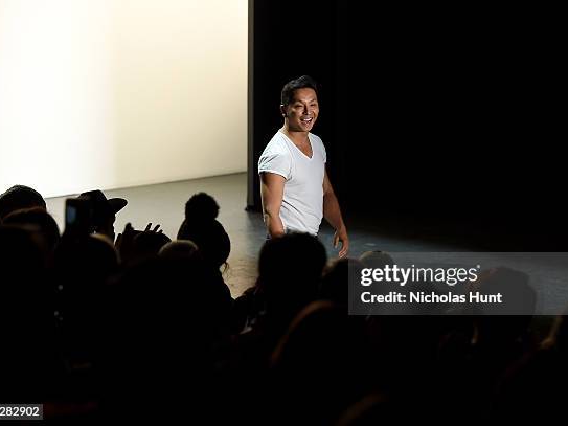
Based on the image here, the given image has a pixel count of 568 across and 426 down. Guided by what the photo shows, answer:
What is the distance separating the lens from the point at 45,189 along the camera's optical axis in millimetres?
21055

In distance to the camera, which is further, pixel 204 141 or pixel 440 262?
pixel 204 141

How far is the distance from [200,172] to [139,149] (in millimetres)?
2020

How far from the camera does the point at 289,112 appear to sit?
8766 mm

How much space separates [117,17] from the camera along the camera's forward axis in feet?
71.2

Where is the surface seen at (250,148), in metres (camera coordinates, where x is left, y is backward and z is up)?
(0.30, -19.14, 0.59)

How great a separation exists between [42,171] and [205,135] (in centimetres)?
439

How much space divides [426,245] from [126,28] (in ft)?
22.9

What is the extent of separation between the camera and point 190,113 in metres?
24.3

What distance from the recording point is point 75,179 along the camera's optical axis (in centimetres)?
2163

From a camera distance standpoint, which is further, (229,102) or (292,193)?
(229,102)

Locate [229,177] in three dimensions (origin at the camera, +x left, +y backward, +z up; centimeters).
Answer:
(65, -2525, 43)

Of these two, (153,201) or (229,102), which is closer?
(153,201)

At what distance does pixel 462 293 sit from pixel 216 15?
60.7ft

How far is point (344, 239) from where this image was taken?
947 cm

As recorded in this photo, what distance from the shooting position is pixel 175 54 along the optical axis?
77.0ft

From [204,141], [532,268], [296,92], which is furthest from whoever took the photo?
[204,141]

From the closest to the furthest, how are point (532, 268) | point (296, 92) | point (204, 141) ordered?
point (296, 92), point (532, 268), point (204, 141)

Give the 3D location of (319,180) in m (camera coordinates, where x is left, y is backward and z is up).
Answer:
(-0.15, -9.05, 0.14)

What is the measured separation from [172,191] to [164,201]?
1.65m

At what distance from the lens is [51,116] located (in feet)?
68.2

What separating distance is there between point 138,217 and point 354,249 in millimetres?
3481

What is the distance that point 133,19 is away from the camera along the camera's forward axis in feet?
72.6
